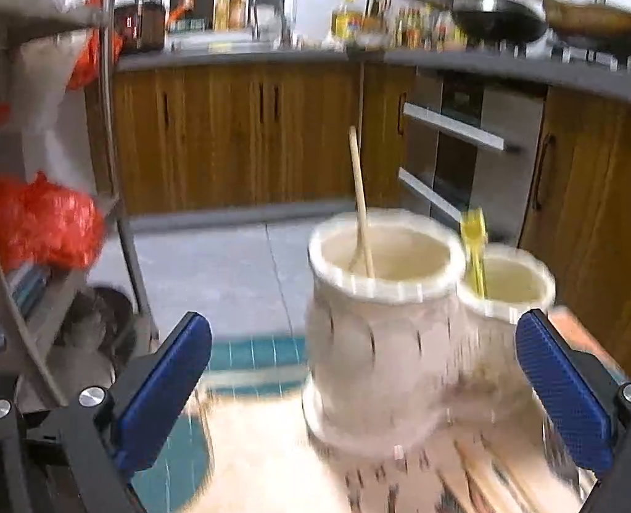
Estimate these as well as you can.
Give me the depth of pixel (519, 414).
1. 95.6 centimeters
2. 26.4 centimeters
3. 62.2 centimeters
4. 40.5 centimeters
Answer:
2. 26.4 centimeters
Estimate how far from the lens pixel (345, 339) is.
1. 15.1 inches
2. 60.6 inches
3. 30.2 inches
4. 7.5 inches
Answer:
4. 7.5 inches
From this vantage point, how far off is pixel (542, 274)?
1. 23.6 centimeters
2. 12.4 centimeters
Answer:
1. 23.6 centimeters
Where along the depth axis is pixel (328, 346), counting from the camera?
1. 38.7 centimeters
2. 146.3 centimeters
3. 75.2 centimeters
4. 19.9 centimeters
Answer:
4. 19.9 centimeters
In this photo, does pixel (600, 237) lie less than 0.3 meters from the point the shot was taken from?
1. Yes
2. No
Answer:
2. No
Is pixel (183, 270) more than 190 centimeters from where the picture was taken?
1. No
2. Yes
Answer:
1. No
